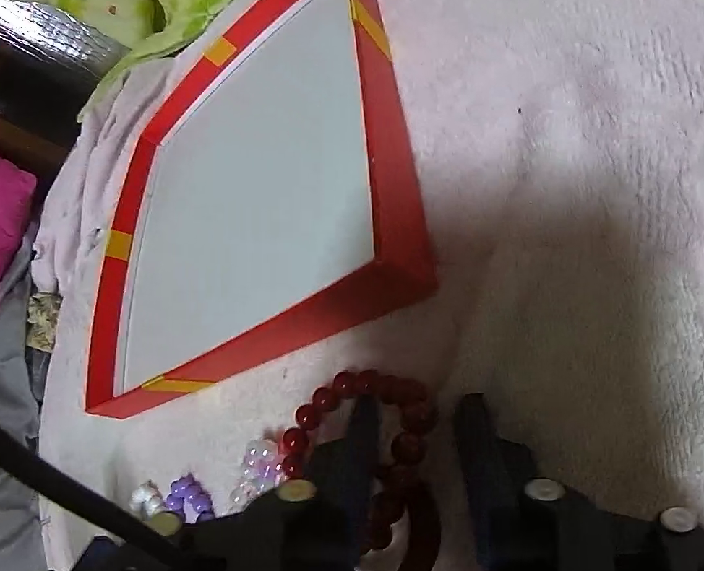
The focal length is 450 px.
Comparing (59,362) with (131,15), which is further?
(131,15)

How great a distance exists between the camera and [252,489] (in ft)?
0.54

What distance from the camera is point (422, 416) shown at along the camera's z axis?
0.393 feet

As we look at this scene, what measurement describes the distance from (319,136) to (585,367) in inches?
6.13

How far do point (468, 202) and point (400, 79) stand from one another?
82 mm

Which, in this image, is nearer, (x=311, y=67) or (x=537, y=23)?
(x=537, y=23)

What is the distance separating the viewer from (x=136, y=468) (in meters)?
0.27

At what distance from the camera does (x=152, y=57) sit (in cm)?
57.7

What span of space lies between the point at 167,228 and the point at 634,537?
317mm

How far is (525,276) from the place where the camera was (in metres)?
0.12

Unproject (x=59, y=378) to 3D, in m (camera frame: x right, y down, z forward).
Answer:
(-0.429, 0.130, 0.532)

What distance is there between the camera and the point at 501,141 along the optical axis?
14.2 centimetres

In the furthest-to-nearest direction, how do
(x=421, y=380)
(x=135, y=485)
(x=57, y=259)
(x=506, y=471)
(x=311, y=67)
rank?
(x=57, y=259)
(x=135, y=485)
(x=311, y=67)
(x=421, y=380)
(x=506, y=471)

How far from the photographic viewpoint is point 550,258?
0.381 ft

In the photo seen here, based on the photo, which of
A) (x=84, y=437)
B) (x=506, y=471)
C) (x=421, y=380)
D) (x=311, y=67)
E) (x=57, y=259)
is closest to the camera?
(x=506, y=471)

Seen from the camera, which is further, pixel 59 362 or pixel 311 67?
pixel 59 362

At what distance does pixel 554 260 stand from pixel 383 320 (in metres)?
0.06

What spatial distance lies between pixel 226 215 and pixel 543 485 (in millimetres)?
210

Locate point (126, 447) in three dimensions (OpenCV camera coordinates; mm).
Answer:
(-173, 119, 287)

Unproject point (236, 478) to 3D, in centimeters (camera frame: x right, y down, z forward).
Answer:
(-5.3, 8.5, 18.0)

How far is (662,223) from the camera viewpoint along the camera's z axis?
0.10m

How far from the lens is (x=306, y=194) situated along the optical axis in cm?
19.2

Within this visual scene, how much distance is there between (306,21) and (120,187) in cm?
41.7
